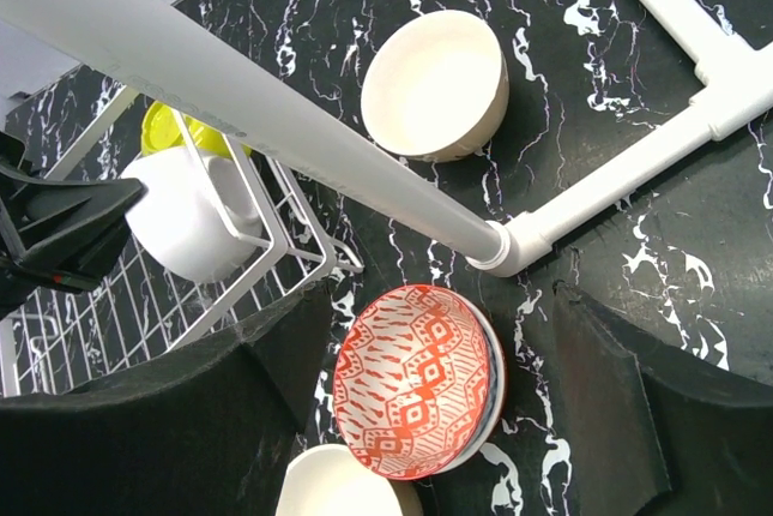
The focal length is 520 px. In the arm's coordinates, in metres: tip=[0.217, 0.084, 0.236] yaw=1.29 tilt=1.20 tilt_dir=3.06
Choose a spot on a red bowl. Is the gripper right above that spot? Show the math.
Red bowl: pixel (412, 363)
Spot straight below the gripper: (604, 344)
Offset right in the image ≈ -0.131 m
Offset up in the image ≈ -0.010 m
Image right, in the arm's axes = (cos(yaw), sin(yaw)) = (cos(1.29), sin(1.29)) = (0.277, 0.961)
Image up, in the arm's axes = (-sin(yaw), cos(yaw)) = (-0.961, 0.277)
Move = offset right × image right + offset up × image up = -0.131 × (0.277, 0.961) + (-0.010) × (-0.961, 0.277) = (-0.027, -0.129) m
Target = tip + move = (0.217, 0.084) + (-0.027, -0.129) = (0.190, -0.045) m
Distance to move = √((-0.027)² + (-0.129)²) = 0.132 m
Lined up (within 0.02 m)? 0.132 ≥ 0.02, so no
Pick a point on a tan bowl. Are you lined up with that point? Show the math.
Tan bowl: pixel (436, 83)
Spot straight below the gripper: (604, 344)
Offset right in the image ≈ -0.106 m
Offset up in the image ≈ 0.204 m
Image right, in the arm's axes = (cos(yaw), sin(yaw)) = (cos(1.29), sin(1.29)) = (0.277, 0.961)
Image up, in the arm's axes = (-sin(yaw), cos(yaw)) = (-0.961, 0.277)
Move = offset right × image right + offset up × image up = -0.106 × (0.277, 0.961) + 0.204 × (-0.961, 0.277) = (-0.225, -0.045) m
Target = tip + move = (0.217, 0.084) + (-0.225, -0.045) = (-0.008, 0.039) m
Distance to move = √((-0.225)² + (-0.045)²) = 0.229 m
Lined up (within 0.02 m)? 0.229 ≥ 0.02, so no
